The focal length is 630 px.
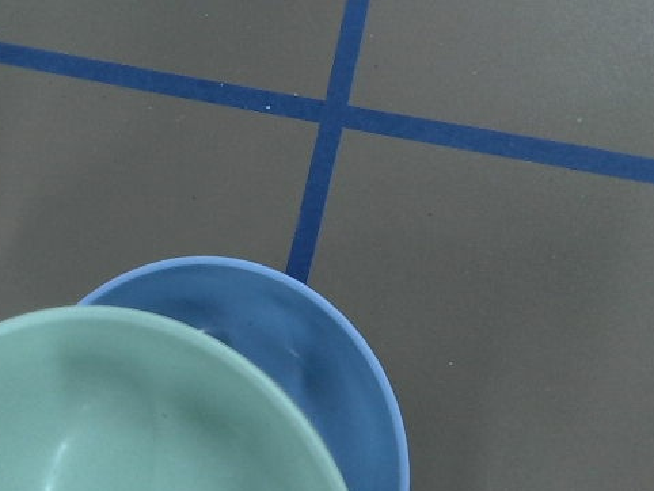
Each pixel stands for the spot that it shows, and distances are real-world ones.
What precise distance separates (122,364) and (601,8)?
0.232 metres

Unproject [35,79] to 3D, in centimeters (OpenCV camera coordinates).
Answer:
(-13.5, -7.7, 28.4)

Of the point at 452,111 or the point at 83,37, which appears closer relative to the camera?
the point at 452,111

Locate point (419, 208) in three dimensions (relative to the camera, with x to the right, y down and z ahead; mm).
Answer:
(38, -15, 260)

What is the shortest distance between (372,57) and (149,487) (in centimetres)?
18.9

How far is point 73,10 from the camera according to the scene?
28.5cm

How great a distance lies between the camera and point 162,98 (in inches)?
10.88

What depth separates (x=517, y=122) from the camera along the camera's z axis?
25.9 cm

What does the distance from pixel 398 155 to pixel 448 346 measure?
0.081 meters

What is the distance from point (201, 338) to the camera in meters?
0.186

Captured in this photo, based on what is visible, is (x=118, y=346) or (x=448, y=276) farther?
(x=448, y=276)

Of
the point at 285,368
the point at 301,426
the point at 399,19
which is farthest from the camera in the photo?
the point at 399,19

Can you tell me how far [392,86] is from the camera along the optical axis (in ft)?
0.873

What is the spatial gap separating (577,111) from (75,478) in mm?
231

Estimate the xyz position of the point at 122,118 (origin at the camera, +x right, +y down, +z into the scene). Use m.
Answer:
(-0.092, -0.057, 0.277)

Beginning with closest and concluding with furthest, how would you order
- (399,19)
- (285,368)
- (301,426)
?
(301,426) → (285,368) → (399,19)

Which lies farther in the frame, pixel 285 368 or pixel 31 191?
pixel 31 191

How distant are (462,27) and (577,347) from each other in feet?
0.457

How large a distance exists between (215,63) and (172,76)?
0.020 metres

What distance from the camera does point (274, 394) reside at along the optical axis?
189mm

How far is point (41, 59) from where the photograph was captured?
284 mm

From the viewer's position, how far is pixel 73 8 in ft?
0.935

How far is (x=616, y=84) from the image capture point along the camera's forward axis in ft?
0.841
